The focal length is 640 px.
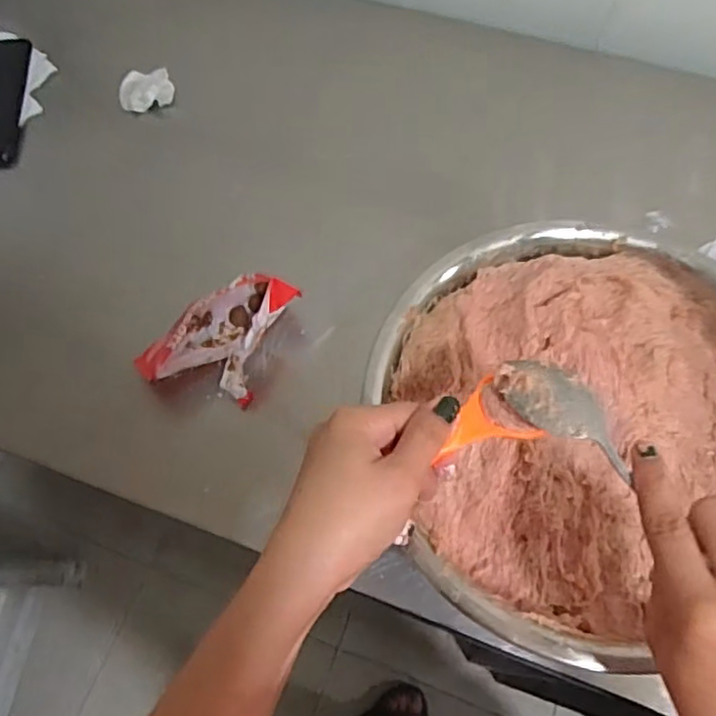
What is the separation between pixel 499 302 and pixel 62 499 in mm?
1116

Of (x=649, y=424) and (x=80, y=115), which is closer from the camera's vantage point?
(x=649, y=424)

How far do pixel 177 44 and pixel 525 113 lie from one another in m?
0.393

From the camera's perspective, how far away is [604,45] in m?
0.701

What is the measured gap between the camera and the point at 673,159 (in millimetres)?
658

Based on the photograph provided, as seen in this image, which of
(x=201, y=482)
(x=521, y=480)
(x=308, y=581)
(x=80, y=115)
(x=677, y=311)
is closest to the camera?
(x=308, y=581)

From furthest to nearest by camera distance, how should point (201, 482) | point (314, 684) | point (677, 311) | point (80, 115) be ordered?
point (314, 684)
point (80, 115)
point (201, 482)
point (677, 311)

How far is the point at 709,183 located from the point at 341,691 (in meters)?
0.990

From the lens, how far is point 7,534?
4.490 feet

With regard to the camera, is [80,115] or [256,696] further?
[80,115]

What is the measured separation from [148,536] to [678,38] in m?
1.224

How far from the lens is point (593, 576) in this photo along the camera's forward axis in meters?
0.396

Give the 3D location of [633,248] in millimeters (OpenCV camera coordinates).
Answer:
(199, -79, 464)

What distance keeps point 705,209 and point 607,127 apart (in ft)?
0.447

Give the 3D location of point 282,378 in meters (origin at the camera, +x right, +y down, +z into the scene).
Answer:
(-0.066, 0.017, 0.557)

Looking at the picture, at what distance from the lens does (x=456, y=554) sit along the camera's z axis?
16.31 inches

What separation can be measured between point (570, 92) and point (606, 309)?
0.350 metres

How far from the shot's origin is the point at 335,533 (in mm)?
277

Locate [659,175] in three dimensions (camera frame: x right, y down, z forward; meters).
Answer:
(0.307, -0.185, 0.654)

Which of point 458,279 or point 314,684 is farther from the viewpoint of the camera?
point 314,684

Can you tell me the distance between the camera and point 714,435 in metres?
0.454

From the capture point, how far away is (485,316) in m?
0.458

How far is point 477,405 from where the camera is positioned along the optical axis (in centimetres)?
33.0
